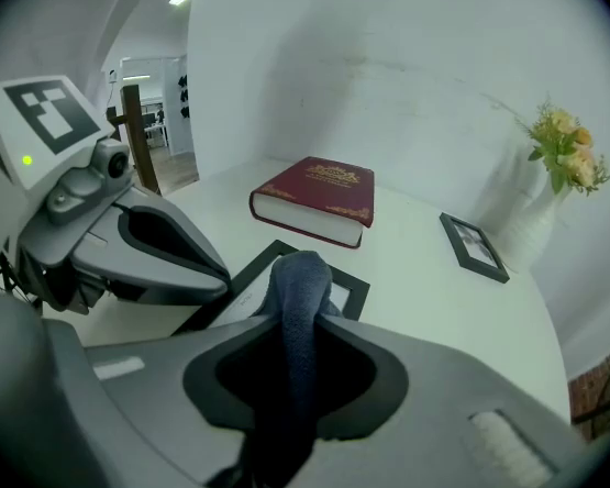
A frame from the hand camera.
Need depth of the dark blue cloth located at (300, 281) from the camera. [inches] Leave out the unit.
4.4
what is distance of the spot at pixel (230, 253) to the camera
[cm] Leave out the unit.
18.3
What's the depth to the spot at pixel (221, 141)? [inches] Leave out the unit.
20.7
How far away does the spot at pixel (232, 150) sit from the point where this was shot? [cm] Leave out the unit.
52.9
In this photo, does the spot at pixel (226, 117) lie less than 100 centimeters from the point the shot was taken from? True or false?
true
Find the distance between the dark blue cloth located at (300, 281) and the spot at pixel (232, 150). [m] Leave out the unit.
0.620
